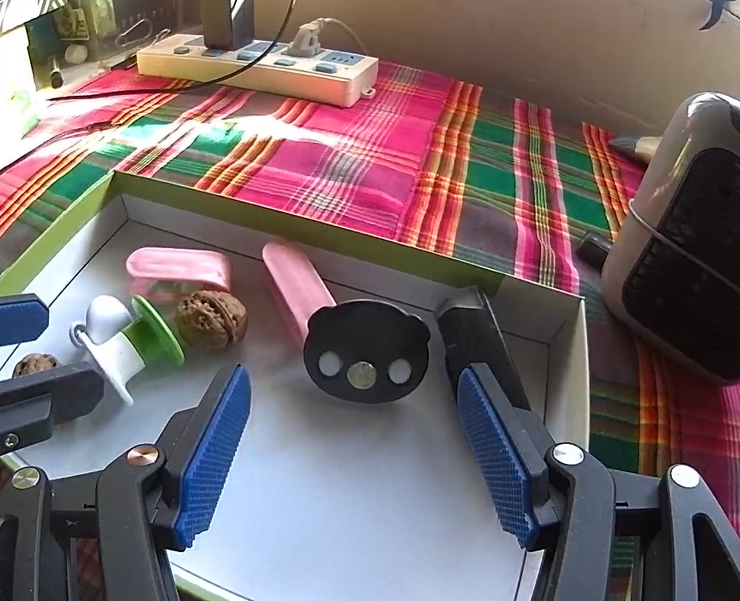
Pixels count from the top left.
* **further back: pixel (314, 553) or pixel (201, 376):** Pixel (201, 376).
* **camera-to-pixel (383, 29) distance:** 0.446 m.
* **range pixel (608, 332) to pixel (107, 529):** 0.227 m.
* **Euclidean distance pixel (305, 526) to pixel (383, 29):** 0.518 m.
* **distance camera to pixel (305, 526):** 0.132 m.
